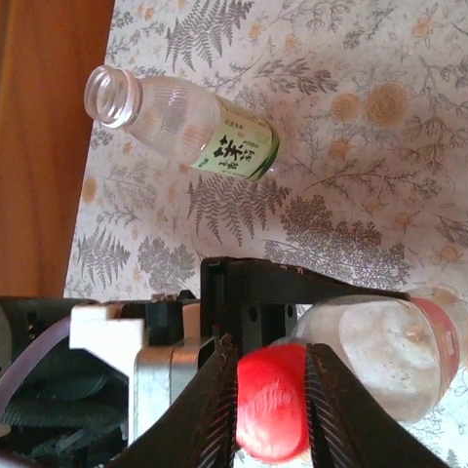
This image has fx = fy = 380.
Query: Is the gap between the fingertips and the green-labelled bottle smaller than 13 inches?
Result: Yes
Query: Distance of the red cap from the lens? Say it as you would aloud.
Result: Four inches
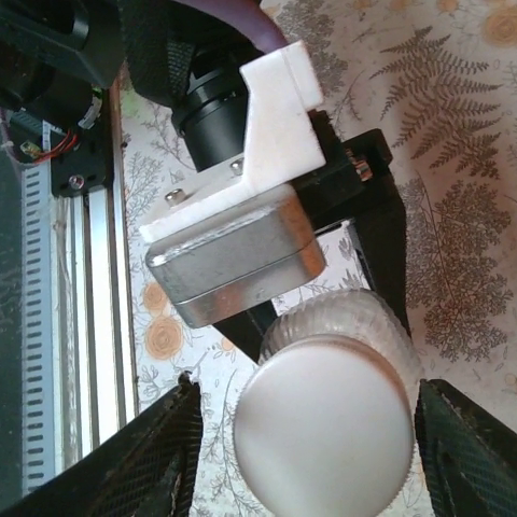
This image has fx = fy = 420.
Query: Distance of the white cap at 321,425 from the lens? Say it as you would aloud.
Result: Three inches
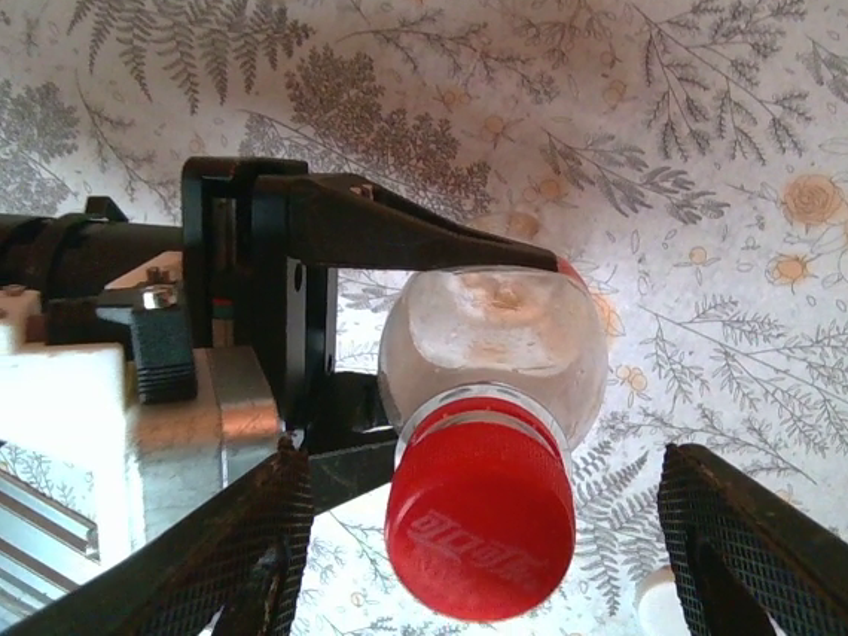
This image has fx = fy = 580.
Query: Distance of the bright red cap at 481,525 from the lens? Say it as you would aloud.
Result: Four inches
